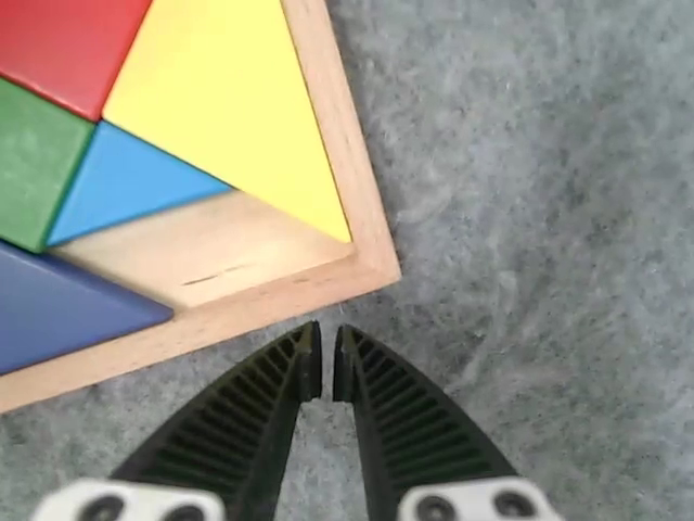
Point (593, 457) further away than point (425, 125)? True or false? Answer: true
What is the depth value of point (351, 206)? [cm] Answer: 13.2
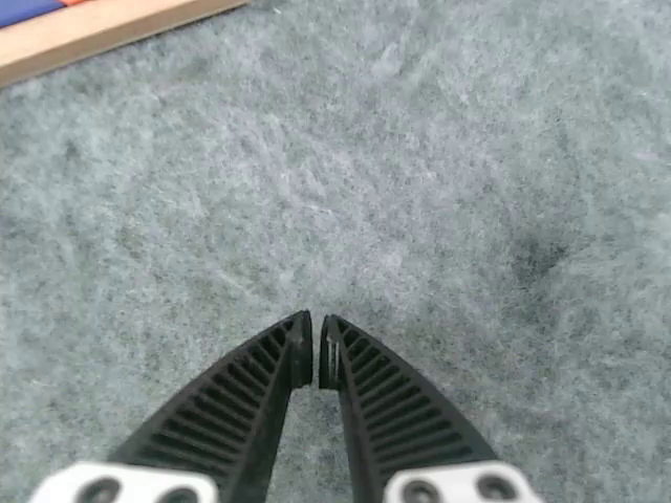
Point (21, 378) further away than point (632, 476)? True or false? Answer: false
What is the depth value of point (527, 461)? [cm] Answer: 14.3
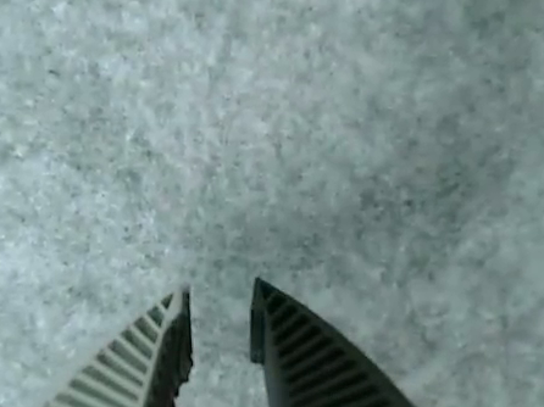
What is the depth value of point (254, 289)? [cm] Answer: 12.7
